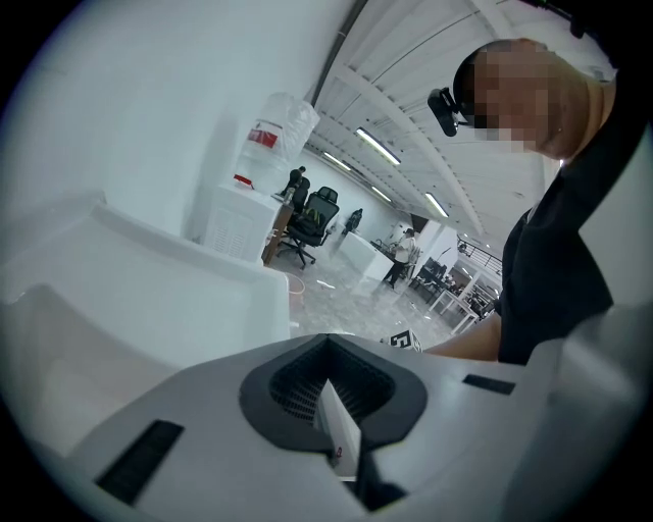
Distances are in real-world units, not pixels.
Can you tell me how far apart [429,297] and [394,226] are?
285.3 cm

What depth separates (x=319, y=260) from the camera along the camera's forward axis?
2821mm

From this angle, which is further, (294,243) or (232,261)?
(294,243)

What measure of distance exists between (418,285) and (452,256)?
1776 mm

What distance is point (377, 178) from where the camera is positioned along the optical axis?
5247mm

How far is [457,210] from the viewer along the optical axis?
3714 millimetres

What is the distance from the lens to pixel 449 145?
180.3cm

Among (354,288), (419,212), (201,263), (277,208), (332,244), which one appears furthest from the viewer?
(419,212)

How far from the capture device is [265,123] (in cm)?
48.7

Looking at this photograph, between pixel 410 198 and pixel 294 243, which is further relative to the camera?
pixel 410 198

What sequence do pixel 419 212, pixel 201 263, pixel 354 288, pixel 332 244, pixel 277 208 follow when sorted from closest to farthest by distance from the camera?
pixel 201 263 → pixel 277 208 → pixel 354 288 → pixel 332 244 → pixel 419 212

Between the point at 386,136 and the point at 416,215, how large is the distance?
3549mm

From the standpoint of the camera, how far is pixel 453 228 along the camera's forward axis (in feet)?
14.192

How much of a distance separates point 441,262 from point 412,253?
7.116 feet

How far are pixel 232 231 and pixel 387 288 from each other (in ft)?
11.753

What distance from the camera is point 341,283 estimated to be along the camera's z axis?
2.455 meters

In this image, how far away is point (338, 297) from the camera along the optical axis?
206.2 centimetres

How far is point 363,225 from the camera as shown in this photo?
5.486 m

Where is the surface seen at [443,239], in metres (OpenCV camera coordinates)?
(4.205, -0.848, 4.781)

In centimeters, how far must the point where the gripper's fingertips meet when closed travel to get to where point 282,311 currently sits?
15.2

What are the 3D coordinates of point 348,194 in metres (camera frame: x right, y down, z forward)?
(0.773, -2.475, 5.276)

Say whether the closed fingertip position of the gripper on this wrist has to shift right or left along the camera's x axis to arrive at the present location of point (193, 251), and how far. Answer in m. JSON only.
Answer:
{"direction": "left", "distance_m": 0.258}

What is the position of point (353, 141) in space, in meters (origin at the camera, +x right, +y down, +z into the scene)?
(0.757, -3.477, 3.710)

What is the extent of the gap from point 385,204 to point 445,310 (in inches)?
170.66

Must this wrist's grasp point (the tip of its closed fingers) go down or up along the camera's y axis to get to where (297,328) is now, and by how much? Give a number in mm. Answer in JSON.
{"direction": "down", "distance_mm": 520}

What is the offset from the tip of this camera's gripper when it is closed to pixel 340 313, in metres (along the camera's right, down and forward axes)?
(0.149, 0.555, 1.662)
